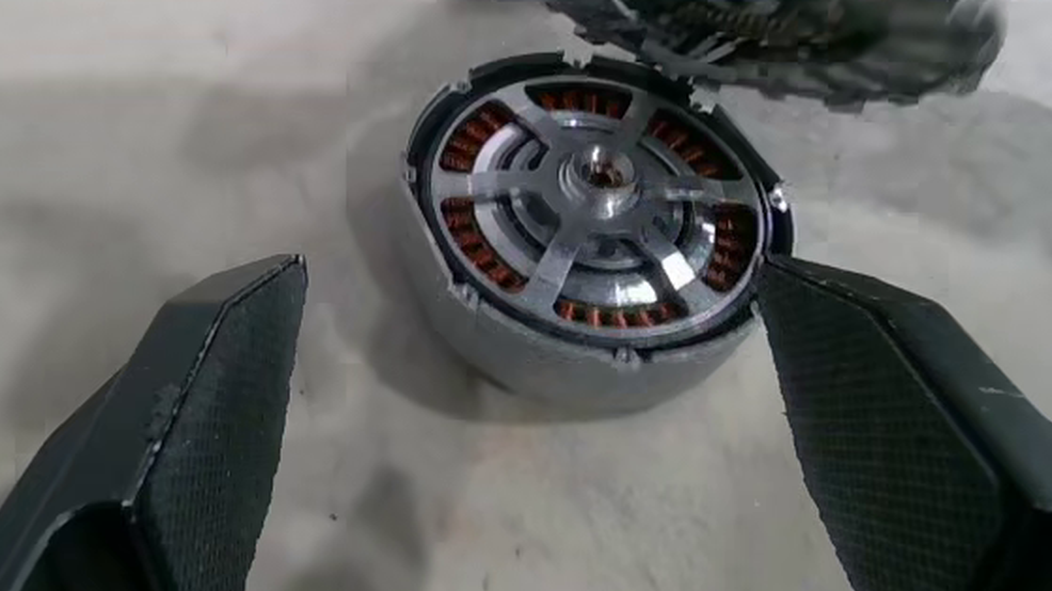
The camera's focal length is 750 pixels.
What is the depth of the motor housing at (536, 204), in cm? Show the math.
True size ≈ 8.5 cm
Endpoints: (411, 137), (749, 318)
Apparent size = sqrt((749 - 411)^2 + (318 - 137)^2) = 383 px
Depth = focal length * true size / apparent size = 750 * 8.5 / 383 = 16.6 cm
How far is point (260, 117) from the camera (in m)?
0.212
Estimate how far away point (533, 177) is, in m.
0.170
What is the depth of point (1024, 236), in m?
0.214
